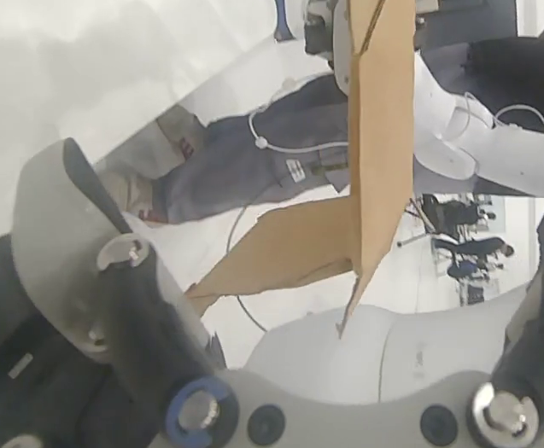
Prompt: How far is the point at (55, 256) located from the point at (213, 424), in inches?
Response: ~1.9 inches

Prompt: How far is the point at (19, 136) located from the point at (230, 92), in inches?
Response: ~57.4 inches

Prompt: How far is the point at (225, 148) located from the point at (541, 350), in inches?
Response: ~41.7 inches

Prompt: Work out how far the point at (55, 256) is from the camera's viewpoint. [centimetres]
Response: ~9.2 centimetres

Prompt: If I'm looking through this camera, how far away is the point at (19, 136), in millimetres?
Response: ~321 millimetres

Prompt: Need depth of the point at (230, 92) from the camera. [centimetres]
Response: ~169.8 centimetres

